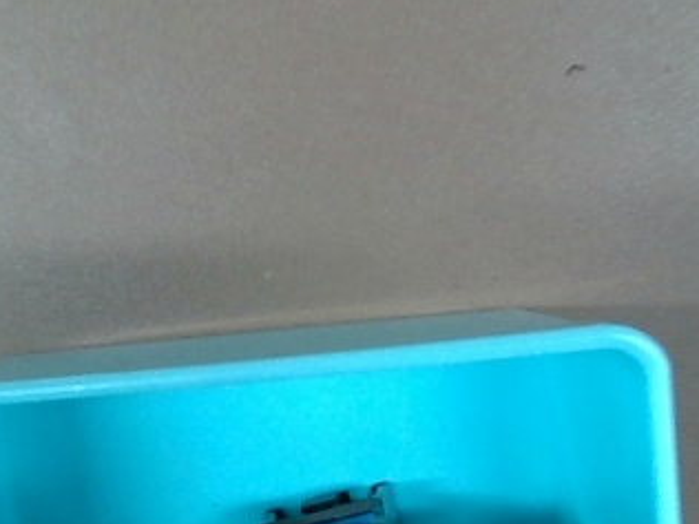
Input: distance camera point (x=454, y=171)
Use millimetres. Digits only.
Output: 188
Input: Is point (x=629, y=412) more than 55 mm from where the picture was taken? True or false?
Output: true
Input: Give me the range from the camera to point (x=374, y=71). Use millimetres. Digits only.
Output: 187
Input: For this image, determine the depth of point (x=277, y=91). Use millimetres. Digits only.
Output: 189
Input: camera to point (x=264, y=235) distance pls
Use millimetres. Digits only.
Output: 192
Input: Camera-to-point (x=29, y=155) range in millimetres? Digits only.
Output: 194
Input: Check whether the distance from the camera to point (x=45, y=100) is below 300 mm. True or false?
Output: true
